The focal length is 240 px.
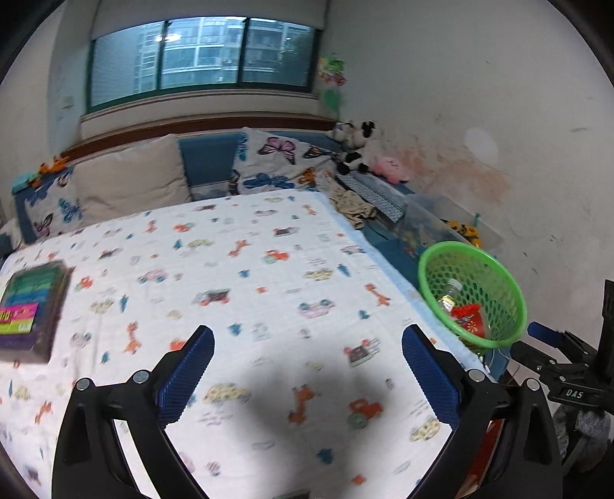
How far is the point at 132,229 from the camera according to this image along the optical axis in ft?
1.38

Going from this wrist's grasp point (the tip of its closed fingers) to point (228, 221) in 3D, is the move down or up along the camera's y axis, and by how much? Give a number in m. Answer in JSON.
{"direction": "up", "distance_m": 0.121}

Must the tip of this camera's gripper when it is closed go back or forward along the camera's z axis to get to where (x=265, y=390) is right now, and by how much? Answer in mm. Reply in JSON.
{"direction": "forward", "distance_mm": 99}

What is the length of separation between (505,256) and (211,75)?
7.619 feet

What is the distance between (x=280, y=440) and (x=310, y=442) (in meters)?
0.03

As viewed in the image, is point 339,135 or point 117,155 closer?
point 117,155

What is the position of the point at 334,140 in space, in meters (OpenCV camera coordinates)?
(0.183, -0.774, 1.364)

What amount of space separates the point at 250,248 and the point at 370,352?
27.0cm

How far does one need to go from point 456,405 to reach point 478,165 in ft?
3.81

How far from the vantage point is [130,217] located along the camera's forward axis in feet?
1.50

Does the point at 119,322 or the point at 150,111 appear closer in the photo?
the point at 119,322

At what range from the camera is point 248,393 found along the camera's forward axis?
22.4cm

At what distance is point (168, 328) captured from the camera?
0.876ft

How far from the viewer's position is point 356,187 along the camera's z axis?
1.28 metres

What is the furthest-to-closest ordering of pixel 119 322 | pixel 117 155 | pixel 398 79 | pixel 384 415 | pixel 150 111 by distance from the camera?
pixel 150 111 > pixel 398 79 > pixel 117 155 > pixel 119 322 > pixel 384 415

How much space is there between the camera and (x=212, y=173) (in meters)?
1.12

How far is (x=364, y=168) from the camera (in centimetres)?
126.2

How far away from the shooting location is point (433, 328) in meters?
0.32

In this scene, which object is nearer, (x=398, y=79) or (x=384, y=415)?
(x=384, y=415)

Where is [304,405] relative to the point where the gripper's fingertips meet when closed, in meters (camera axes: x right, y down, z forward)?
(-0.002, 0.121, 0.091)

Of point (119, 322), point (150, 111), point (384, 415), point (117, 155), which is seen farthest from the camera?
point (150, 111)

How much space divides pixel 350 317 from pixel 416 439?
0.19 metres

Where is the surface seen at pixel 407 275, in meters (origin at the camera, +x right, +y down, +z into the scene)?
(0.410, 0.056, 0.899)

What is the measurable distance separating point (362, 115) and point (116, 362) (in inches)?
68.69

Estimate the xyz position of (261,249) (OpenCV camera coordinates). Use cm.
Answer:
(-8.1, -2.1, 42.2)

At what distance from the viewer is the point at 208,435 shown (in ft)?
0.58

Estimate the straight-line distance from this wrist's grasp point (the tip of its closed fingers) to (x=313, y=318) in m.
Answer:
0.19
